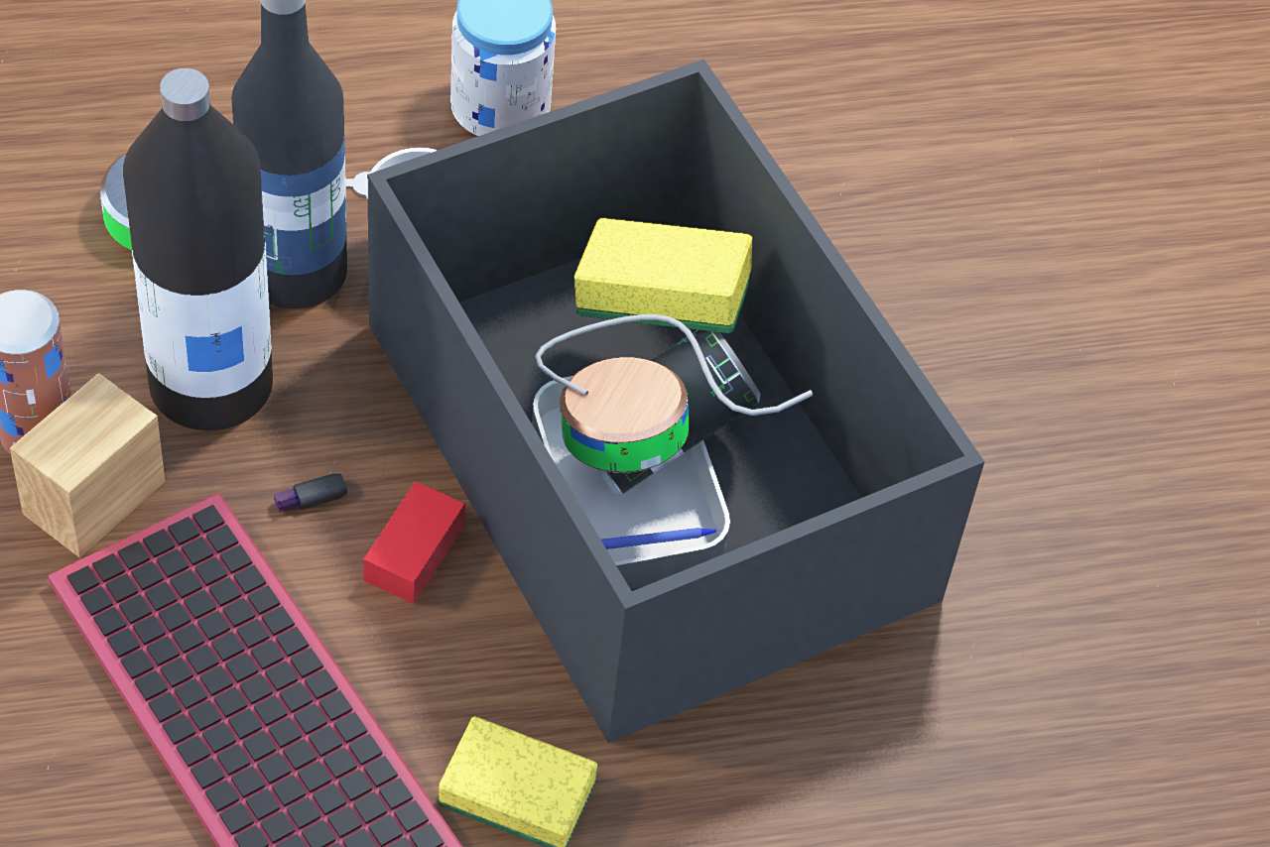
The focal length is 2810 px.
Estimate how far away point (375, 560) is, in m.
1.888
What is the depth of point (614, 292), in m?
1.916
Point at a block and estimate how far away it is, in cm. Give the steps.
Location: (414, 542)
Edges: (383, 589), (444, 494)
Apparent size = sqrt((444 - 383)**2 + (589 - 494)**2) = 113 px
Actual size ~ 7.9 cm
Distance from the camera = focal length * actual size / apparent size = 2810 * 7.9 / 113 = 196.5 cm
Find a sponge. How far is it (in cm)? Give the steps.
Location: (517, 784)
Edges: (451, 758), (583, 809)
Apparent size = sqrt((583 - 451)**2 + (809 - 758)**2) = 142 px
Actual size ~ 9.1 cm
Distance from the camera = focal length * actual size / apparent size = 2810 * 9.1 / 142 = 180.1 cm
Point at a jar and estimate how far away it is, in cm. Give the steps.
Location: (501, 62)
Edges: (451, 67), (553, 67)
Apparent size = 553 - 451 = 102 px
Actual size ~ 7.6 cm
Distance from the camera = focal length * actual size / apparent size = 2810 * 7.6 / 102 = 209.4 cm
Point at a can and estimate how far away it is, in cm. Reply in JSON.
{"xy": [29, 363], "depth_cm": 185.2}
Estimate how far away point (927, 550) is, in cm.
185.9
